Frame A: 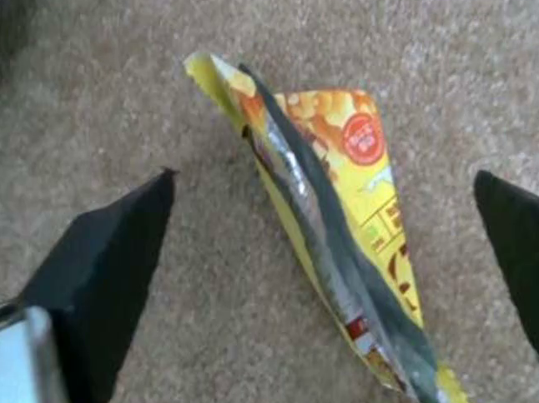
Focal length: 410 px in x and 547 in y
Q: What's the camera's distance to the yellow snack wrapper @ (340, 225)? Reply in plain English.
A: Looks like 11.4cm.
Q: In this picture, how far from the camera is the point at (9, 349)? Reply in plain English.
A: Its depth is about 6.9cm.
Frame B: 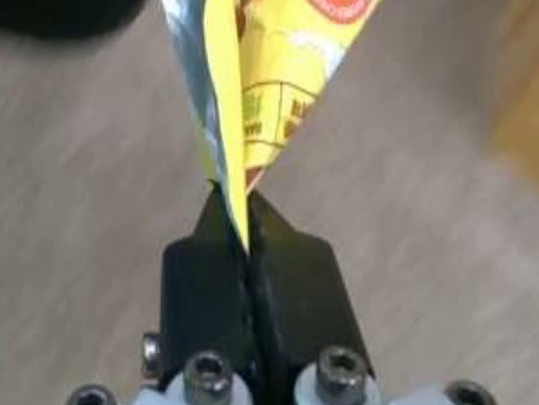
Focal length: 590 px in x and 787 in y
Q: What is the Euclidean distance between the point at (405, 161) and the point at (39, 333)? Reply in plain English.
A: Somewhere around 41.7cm.
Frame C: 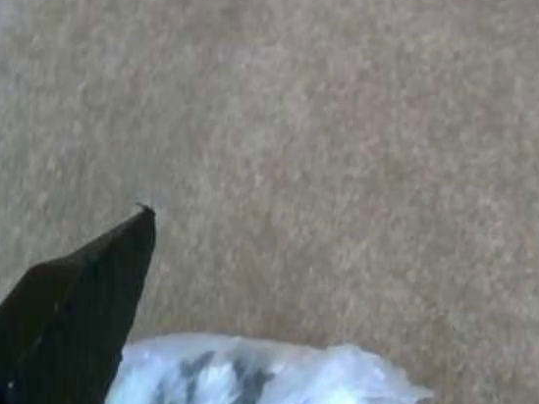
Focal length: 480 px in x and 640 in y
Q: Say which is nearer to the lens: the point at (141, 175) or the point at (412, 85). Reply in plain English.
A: The point at (141, 175) is closer.
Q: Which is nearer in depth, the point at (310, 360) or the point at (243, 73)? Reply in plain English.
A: The point at (310, 360) is closer to the camera.
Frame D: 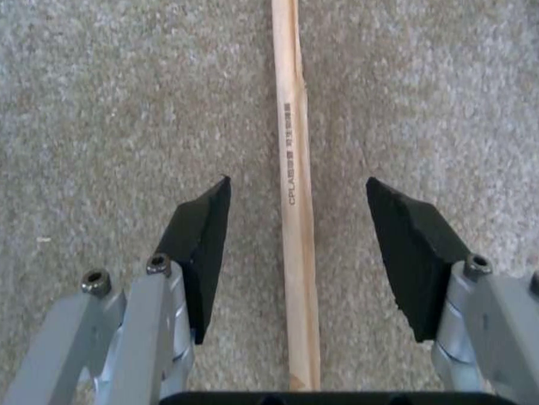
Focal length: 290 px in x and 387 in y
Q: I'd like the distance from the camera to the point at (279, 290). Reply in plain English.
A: About 15.0cm from the camera.
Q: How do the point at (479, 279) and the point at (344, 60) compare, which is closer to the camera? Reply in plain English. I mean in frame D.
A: Pretty sure it's the point at (479, 279).
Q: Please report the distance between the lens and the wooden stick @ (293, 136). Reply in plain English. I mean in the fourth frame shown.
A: Estimated at 13.5cm.
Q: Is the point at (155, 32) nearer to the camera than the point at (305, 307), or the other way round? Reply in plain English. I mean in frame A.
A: Should be the point at (305, 307).
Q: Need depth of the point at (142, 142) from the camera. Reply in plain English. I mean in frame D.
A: Looks like 15.1cm.
